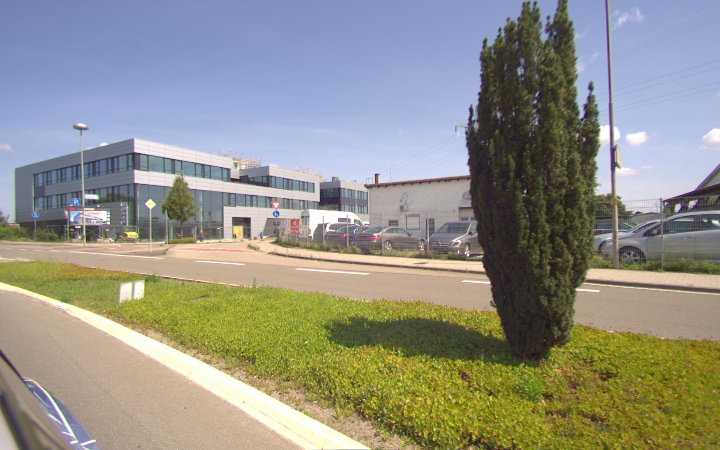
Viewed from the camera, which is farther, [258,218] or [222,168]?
[258,218]

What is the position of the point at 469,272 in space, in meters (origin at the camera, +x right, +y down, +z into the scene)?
(3.51, 1.43, 11.40)

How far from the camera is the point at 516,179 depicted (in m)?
3.26

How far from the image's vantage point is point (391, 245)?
1930cm

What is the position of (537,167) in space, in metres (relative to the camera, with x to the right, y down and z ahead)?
(1.62, -0.49, 3.31)

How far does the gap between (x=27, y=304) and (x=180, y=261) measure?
1009 cm

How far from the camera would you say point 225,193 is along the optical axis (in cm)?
6737

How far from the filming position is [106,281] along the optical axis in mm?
10725

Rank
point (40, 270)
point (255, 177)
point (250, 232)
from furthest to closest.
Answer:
1. point (255, 177)
2. point (250, 232)
3. point (40, 270)

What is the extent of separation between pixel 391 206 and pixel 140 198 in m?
38.1

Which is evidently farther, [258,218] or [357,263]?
[258,218]

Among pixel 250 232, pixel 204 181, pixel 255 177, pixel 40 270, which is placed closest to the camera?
pixel 40 270

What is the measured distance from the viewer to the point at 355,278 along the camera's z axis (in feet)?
36.8

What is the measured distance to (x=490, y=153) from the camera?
3541 millimetres

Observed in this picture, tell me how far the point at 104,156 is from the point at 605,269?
6612cm

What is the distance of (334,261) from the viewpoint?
623 inches

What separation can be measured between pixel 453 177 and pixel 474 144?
33.6 m

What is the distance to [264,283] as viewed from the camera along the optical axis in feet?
33.7

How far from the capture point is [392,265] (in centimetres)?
1360

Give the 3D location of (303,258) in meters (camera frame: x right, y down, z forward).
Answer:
(-2.44, 1.60, 17.73)

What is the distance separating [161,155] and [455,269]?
186ft

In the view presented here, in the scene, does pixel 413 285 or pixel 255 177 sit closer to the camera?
pixel 413 285

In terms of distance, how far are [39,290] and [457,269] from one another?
1166 cm
